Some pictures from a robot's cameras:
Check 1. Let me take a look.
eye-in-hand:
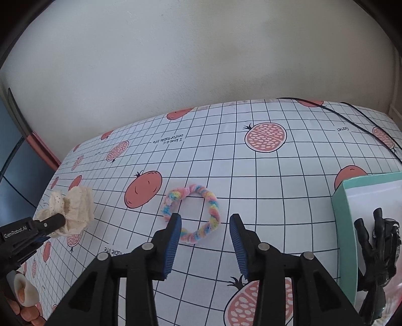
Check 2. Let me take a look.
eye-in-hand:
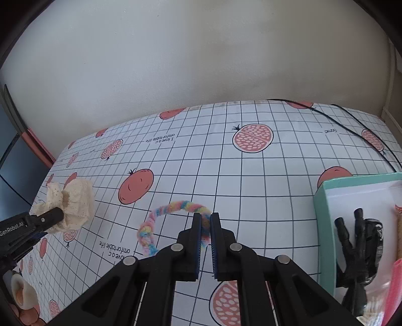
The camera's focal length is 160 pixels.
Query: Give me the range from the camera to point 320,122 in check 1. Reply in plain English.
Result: Roughly 0.192 meters from the viewpoint.
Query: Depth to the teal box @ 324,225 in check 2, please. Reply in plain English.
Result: 0.107 meters from the camera.
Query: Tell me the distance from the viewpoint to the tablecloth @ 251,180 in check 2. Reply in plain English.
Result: Depth: 0.180 meters.
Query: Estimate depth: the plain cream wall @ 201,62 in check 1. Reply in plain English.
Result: The camera is 0.301 meters from the plain cream wall @ 201,62 in check 1.
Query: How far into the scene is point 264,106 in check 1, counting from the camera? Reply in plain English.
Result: It's about 0.256 meters away.
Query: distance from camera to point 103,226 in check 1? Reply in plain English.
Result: I'd say 0.197 meters.
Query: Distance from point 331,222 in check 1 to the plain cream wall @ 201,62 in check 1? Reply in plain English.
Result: The distance is about 0.398 meters.
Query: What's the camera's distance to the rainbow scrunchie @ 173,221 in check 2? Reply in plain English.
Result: Somewhere near 0.176 meters.
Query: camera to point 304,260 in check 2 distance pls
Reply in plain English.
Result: Somewhere near 0.109 meters.
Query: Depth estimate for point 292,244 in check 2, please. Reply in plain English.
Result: I'd say 0.123 meters.
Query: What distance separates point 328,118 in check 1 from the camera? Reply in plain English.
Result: The camera is 0.192 meters from point 328,118 in check 1.
